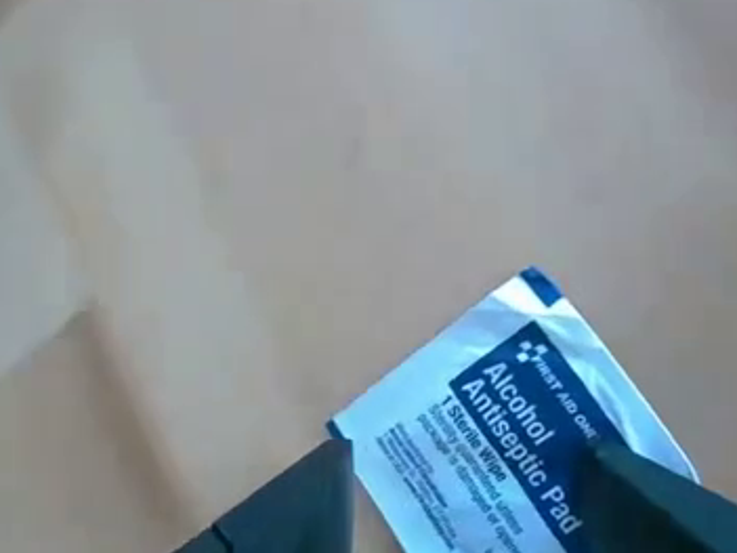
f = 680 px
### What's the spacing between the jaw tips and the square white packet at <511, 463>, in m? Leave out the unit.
0.006

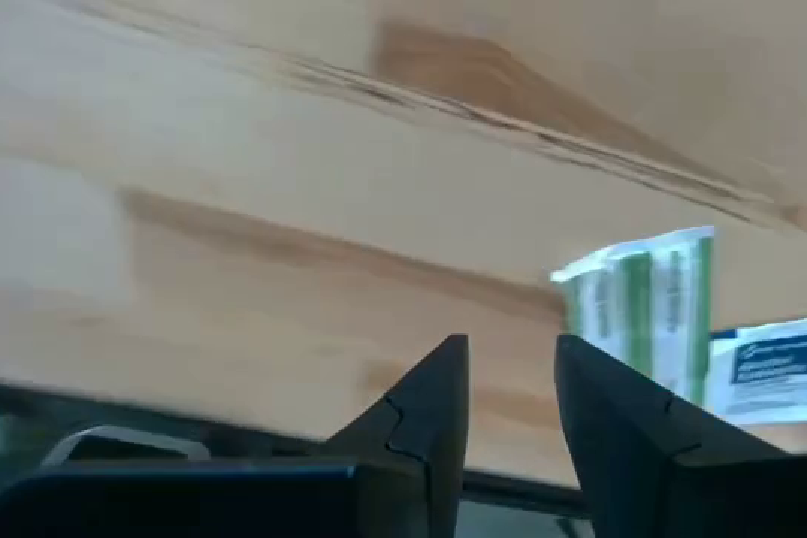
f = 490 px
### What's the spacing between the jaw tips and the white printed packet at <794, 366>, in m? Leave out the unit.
0.113

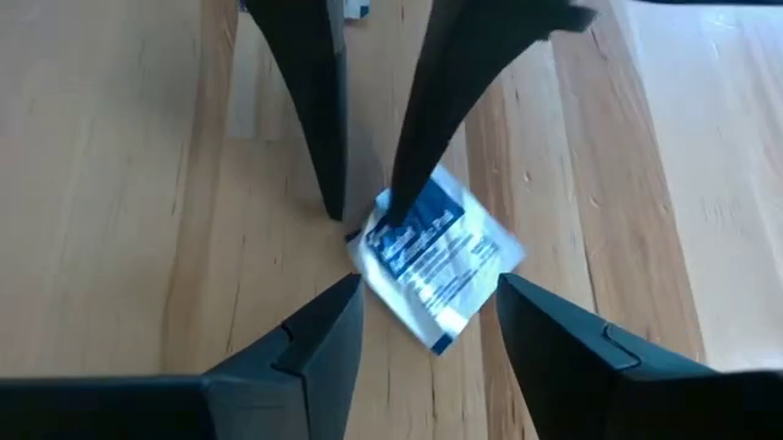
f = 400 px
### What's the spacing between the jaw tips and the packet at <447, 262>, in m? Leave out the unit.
0.029

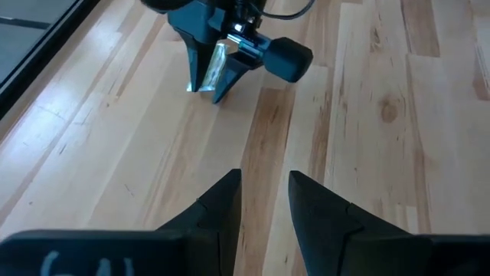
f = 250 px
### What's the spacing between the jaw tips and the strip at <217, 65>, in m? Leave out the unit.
0.240

